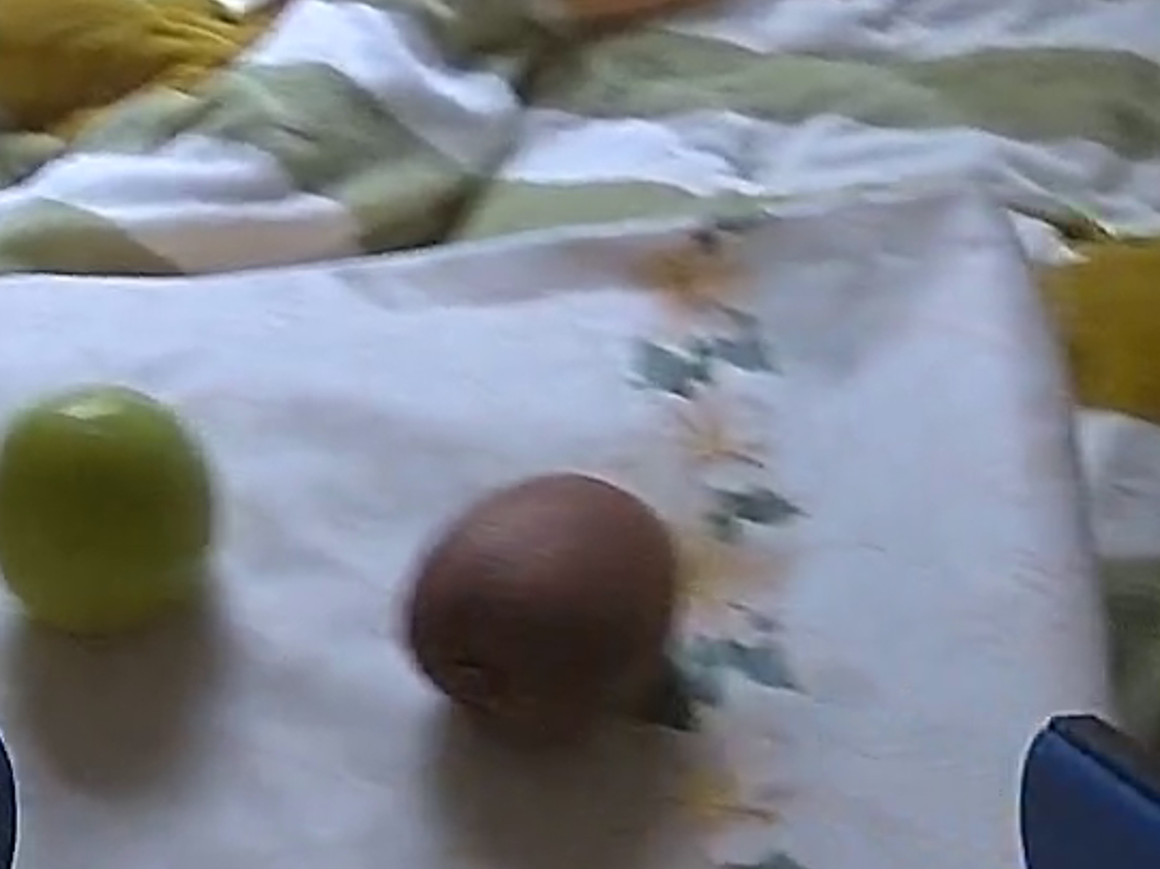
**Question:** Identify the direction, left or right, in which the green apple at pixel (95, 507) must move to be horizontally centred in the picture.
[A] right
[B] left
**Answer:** A

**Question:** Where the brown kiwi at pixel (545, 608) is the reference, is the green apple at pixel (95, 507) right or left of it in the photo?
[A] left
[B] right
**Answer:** A

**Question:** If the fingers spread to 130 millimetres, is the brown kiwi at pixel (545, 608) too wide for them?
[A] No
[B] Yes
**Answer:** A

